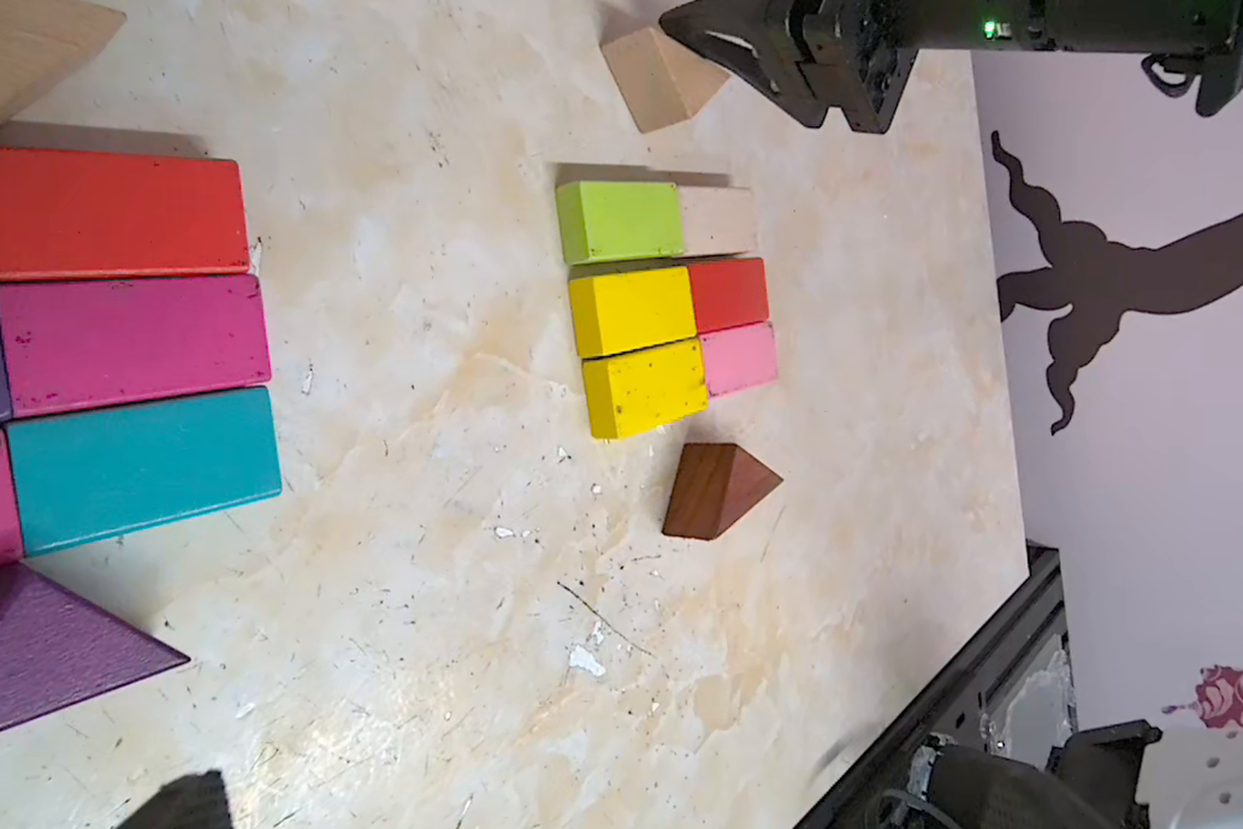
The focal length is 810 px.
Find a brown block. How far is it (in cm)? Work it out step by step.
Pixel: (722, 484)
Edge pixels: (714, 538), (736, 445)
Size in pixels = sqrt((736 - 714)**2 + (538 - 445)**2) = 96 px
Physical size ~ 3.9 cm
Distance from the camera = focal length * physical size / size in pixels = 810 * 3.9 / 96 = 32.9 cm
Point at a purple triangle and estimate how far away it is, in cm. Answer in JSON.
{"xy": [31, 650], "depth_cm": 16.9}
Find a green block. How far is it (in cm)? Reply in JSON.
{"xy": [617, 219], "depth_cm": 32.6}
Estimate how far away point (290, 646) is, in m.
0.238
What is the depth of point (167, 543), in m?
0.216
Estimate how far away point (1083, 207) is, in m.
0.685
